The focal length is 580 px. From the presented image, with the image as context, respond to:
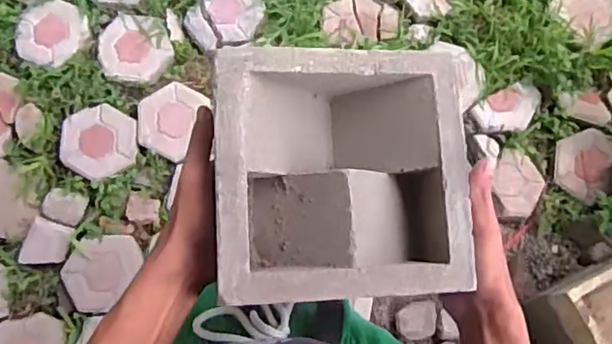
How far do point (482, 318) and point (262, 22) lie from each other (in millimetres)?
1293

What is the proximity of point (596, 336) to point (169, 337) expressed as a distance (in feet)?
3.274

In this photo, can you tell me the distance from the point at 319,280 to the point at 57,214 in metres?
1.275

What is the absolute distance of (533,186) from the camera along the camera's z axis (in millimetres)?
1523

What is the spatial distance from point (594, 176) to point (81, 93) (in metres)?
1.389

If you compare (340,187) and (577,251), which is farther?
(577,251)

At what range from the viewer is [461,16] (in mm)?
1596

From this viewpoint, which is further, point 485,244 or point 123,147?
point 123,147

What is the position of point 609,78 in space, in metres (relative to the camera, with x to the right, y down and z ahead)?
(0.848, -0.261, 1.594)

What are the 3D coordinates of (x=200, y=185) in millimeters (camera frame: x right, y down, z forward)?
(-84, 10, 471)

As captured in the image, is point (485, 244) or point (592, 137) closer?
point (485, 244)

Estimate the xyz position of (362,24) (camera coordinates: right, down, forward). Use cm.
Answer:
(15.8, -41.2, 162.6)

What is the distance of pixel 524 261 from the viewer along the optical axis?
4.967ft

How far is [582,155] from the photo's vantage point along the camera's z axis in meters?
1.548

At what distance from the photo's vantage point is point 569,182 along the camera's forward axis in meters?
1.541

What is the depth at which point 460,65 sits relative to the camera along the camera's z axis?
157.8cm

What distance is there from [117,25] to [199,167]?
4.288 ft

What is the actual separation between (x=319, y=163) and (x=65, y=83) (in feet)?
4.243

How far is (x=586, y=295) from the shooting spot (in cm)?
120.4

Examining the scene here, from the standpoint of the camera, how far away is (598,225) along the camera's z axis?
4.894 ft

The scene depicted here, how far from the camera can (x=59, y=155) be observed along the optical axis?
1567 mm
